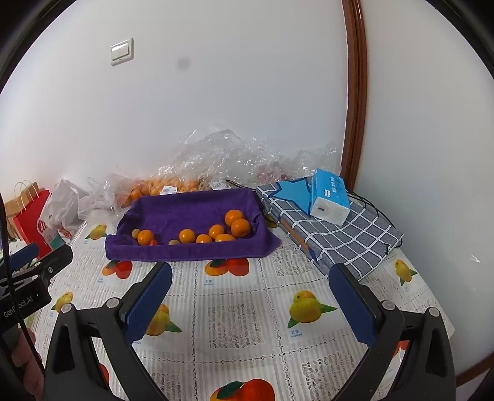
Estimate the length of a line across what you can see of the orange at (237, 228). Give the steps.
Physical size ≈ 4.3 cm
Opposite edges: (230, 228), (251, 228)
Apparent size = 251 - 230 = 21 px
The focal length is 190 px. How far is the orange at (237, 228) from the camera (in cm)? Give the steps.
Distance = focal length × physical size / apparent size = 190 × 4.3 / 21 = 38.9 cm
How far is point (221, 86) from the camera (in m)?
0.498
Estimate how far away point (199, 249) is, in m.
0.348
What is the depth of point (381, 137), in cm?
49.0
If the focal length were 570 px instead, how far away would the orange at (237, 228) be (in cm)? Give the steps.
Distance = focal length × physical size / apparent size = 570 × 4.3 / 21 = 116.7 cm
